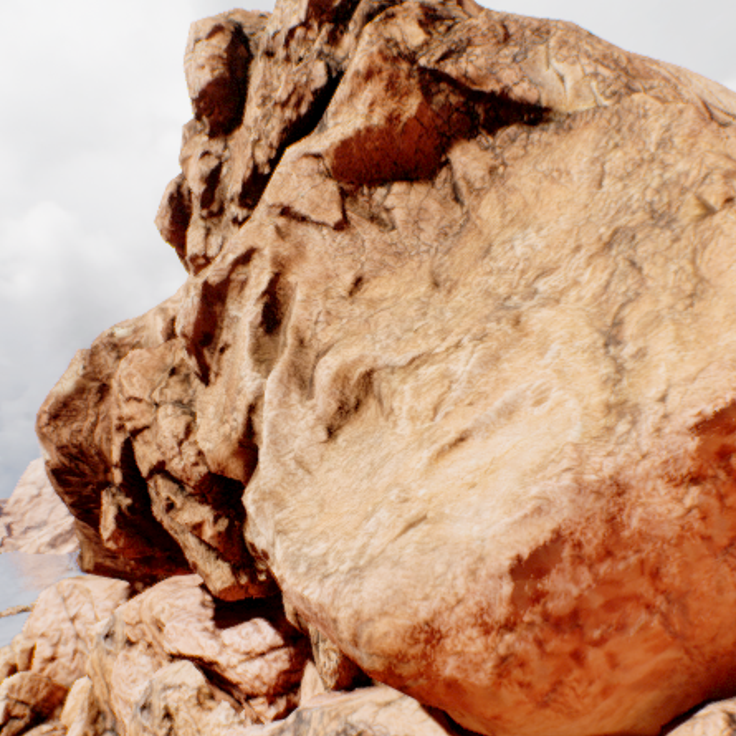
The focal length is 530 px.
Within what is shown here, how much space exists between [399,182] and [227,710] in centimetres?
1983

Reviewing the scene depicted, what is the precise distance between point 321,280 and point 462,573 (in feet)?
26.6

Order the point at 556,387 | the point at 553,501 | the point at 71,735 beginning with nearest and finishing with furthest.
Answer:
the point at 553,501, the point at 556,387, the point at 71,735

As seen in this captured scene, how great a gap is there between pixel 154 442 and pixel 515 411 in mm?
10129

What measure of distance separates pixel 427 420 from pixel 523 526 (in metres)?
2.56

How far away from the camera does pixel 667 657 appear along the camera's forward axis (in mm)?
7675

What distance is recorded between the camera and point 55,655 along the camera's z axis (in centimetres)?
3523

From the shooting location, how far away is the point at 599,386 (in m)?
8.44

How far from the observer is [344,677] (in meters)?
11.3

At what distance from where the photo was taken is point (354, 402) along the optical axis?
999 cm

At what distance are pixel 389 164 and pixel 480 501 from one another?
10.9m

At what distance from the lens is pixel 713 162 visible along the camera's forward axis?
11999 mm

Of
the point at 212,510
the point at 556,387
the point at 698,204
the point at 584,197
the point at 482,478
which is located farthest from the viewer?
the point at 212,510

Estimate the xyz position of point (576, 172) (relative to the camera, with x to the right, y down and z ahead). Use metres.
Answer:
(4.75, -4.40, 13.34)

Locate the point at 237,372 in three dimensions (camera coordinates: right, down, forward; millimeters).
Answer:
(-2978, 152, 11839)

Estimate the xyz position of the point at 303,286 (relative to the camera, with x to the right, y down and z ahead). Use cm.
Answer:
(-153, -181, 1248)

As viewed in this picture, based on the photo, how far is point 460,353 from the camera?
9.77 metres

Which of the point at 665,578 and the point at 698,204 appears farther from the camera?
the point at 698,204

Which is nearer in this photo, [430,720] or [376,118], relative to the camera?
[430,720]

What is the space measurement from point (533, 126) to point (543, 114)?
1.29ft

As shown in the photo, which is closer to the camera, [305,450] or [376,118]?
[305,450]

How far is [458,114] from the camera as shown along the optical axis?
16111 mm

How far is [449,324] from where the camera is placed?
10.6 metres
